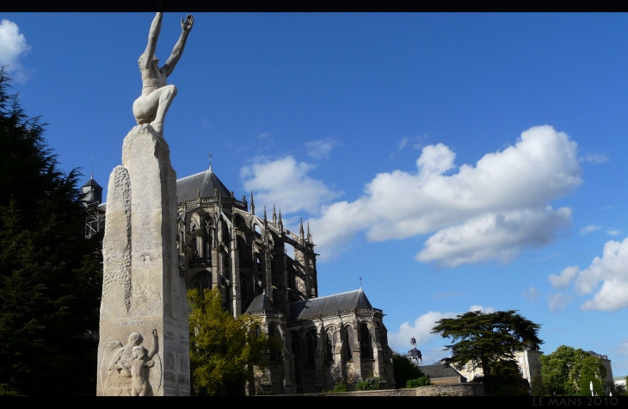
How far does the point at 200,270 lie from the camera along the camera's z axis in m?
58.3

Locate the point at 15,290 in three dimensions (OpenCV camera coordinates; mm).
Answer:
(-7301, 2107, 17250)

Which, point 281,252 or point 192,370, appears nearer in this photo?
point 192,370

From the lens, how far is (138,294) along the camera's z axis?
1020 centimetres

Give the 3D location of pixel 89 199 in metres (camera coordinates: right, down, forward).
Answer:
(-24.50, -0.56, 76.69)

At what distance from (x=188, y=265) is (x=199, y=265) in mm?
868

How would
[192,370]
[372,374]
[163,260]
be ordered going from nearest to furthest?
[163,260] < [192,370] < [372,374]

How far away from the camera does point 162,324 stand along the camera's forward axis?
996 centimetres

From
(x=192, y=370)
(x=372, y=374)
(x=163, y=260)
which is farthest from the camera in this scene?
(x=372, y=374)

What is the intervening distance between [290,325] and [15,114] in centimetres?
4056

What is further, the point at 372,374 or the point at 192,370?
the point at 372,374

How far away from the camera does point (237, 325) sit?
43.0m

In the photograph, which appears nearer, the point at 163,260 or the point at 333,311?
the point at 163,260

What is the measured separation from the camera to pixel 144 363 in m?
9.84

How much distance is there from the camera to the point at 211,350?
42.2 meters

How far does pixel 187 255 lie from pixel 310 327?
1173 centimetres

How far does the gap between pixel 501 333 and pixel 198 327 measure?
75.1 feet

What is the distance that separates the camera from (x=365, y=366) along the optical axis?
54.5m

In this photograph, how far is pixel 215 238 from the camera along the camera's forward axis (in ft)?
189

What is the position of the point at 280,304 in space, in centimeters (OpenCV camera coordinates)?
(-282, 850, 5997)

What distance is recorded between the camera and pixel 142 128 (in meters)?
11.0

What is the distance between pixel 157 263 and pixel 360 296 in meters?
47.4

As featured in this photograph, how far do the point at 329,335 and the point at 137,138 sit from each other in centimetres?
4772
